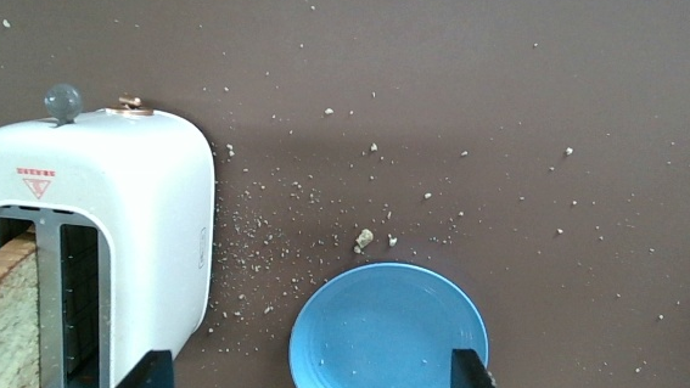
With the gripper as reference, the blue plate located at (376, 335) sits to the right.
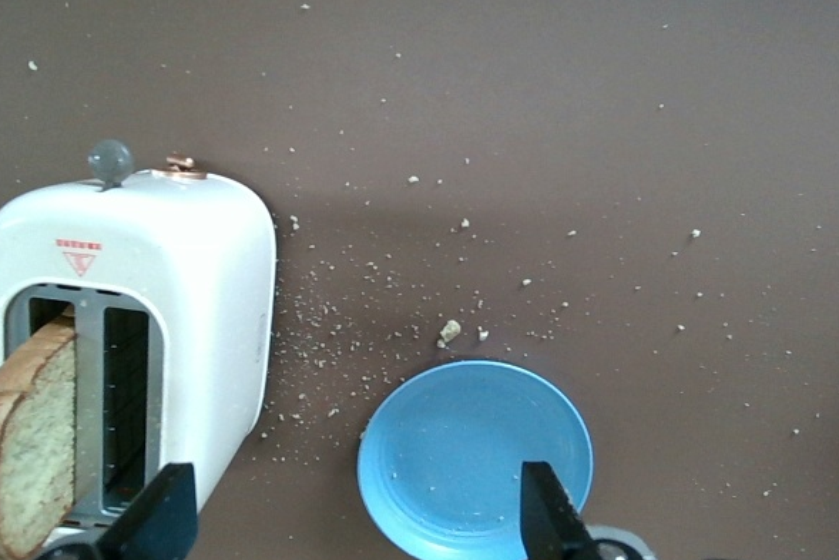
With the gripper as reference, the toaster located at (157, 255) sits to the left.
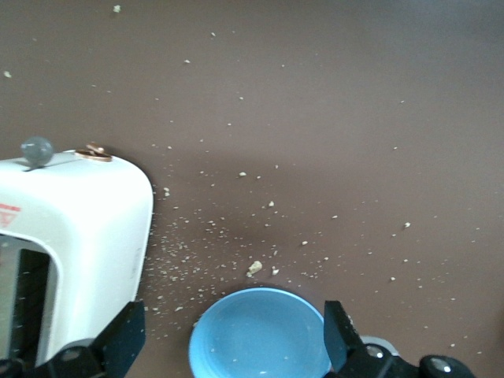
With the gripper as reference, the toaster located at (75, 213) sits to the left.
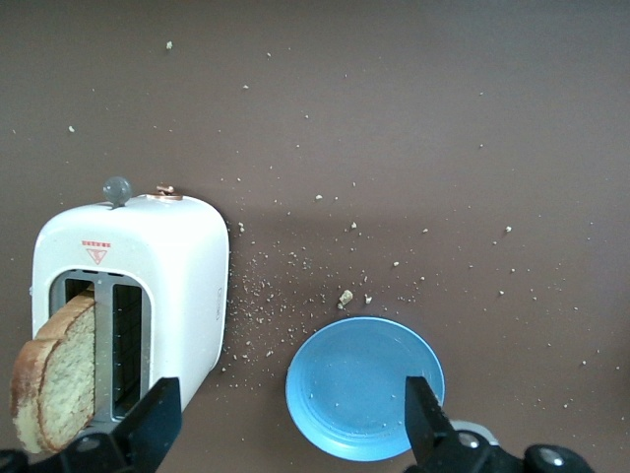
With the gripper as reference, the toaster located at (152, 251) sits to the left.
